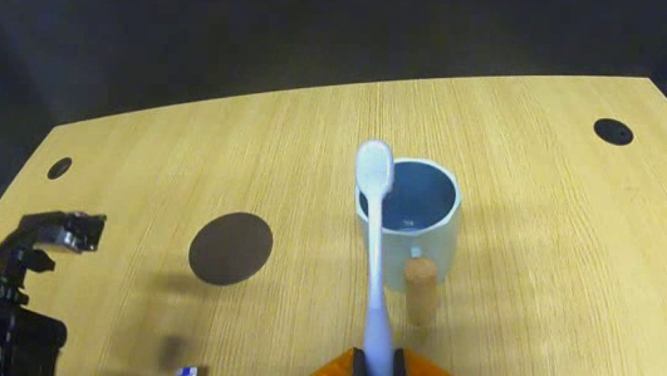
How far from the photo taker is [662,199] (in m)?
0.33

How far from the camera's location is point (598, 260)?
11.97 inches

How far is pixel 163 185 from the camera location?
0.49m

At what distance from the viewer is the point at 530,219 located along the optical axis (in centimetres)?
35.5

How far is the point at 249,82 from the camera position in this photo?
559 millimetres

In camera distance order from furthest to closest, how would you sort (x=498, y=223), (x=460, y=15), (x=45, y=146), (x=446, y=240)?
(x=45, y=146)
(x=460, y=15)
(x=498, y=223)
(x=446, y=240)

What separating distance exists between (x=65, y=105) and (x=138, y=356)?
566mm

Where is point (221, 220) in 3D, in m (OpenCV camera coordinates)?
(-0.123, 0.040, 0.430)

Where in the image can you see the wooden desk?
(633,327)

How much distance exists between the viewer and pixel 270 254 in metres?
0.39

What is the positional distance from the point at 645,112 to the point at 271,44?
0.52 m

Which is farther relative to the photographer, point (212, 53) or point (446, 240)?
point (212, 53)

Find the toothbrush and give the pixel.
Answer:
(374, 249)

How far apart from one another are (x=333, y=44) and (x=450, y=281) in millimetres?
353

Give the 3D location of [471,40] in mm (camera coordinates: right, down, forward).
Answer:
(170, -211, 456)

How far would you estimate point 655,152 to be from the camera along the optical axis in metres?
0.37

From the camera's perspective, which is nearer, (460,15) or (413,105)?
(460,15)

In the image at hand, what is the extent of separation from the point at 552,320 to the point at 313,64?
1.456 feet

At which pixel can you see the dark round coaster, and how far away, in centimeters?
(230, 248), 40.1 centimeters

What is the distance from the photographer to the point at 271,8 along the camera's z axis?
1.442ft
